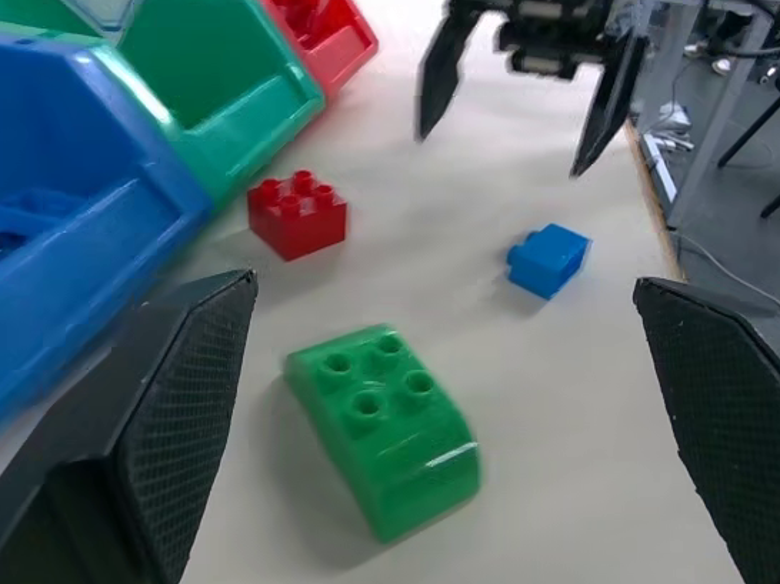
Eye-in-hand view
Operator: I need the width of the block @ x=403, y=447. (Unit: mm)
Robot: approx. 34 millimeters
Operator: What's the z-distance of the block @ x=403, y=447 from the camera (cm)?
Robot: approx. 13.7 centimeters
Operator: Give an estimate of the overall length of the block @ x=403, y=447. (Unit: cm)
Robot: approx. 5.6 centimeters
